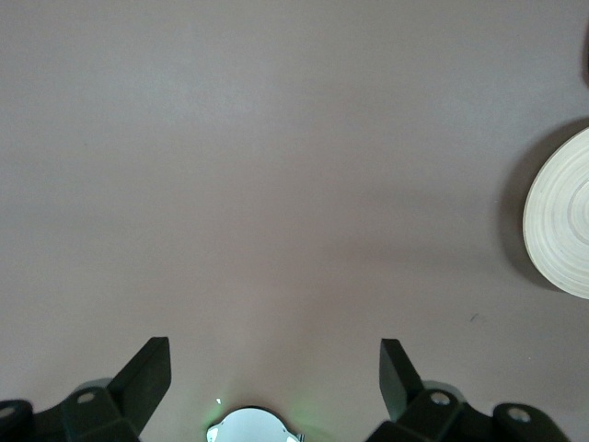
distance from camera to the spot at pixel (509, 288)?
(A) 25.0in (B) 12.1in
(A)
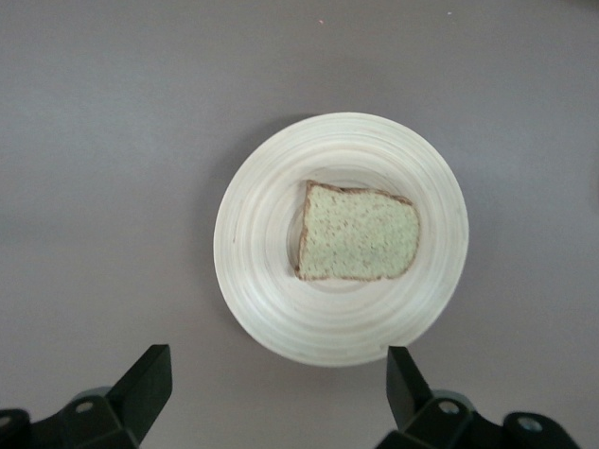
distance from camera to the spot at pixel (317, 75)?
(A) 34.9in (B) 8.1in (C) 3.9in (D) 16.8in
(D)
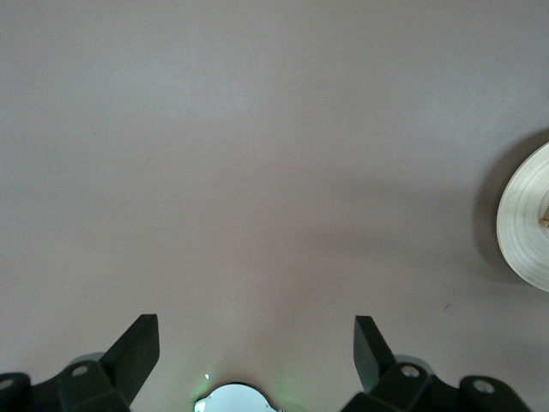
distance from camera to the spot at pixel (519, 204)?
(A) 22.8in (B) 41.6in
(A)
